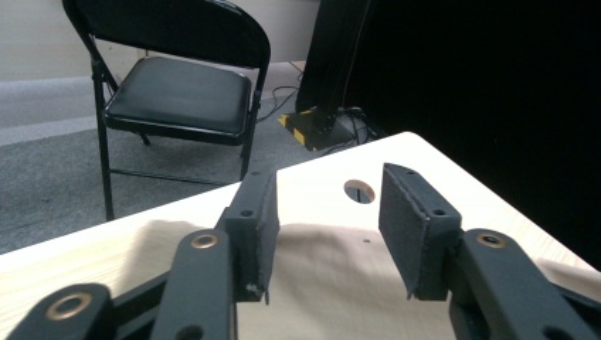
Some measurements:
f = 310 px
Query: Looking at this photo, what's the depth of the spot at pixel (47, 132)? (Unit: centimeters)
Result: About 124.6 centimeters from the camera.
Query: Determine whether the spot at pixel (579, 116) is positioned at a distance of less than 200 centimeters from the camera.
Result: yes
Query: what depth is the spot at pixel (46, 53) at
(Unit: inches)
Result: Its depth is about 42.9 inches.
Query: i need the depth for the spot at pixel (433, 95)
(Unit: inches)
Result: Looks like 52.0 inches.
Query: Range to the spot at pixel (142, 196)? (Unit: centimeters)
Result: That's 112.4 centimeters.
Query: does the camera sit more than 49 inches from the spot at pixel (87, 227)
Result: no
